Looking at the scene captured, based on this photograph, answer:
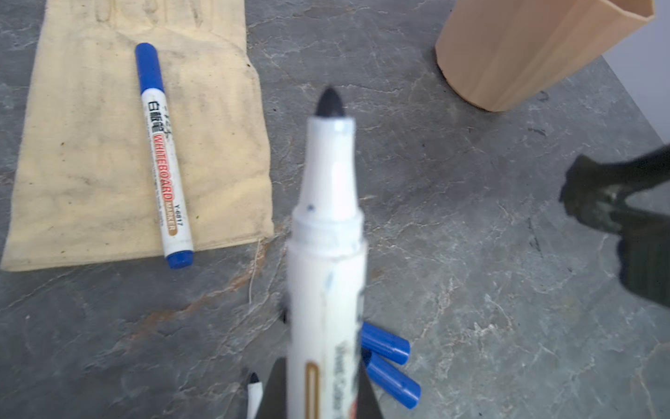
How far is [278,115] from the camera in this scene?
237 millimetres

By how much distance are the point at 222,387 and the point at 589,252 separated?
338 millimetres

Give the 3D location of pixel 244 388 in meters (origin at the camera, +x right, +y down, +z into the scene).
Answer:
(-0.047, 0.086, 0.163)

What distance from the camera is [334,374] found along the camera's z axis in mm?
54

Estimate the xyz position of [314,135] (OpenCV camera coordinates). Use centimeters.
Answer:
(-0.3, -1.1, 4.9)

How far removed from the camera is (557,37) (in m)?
0.251

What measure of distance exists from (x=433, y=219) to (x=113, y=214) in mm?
219

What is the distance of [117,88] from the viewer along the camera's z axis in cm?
18.6

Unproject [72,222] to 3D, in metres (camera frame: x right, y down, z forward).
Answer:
(-0.136, 0.006, 0.153)

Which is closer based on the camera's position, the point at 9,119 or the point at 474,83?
the point at 9,119

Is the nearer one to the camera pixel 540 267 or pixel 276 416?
pixel 276 416

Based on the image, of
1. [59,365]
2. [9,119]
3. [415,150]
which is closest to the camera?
[59,365]

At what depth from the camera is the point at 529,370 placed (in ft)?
0.784

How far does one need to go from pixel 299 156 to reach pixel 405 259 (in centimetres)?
10.4

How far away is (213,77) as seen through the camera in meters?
0.212

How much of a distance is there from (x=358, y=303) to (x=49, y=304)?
169 millimetres

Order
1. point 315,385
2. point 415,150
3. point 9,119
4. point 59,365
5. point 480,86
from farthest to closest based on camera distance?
1. point 480,86
2. point 415,150
3. point 9,119
4. point 59,365
5. point 315,385

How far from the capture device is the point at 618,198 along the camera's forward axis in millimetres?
116

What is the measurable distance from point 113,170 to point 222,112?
7.4 cm

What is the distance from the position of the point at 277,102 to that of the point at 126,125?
0.106 metres

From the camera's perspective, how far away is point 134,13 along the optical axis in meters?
0.208

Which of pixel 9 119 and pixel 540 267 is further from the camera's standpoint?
pixel 540 267

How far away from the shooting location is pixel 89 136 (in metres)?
0.171
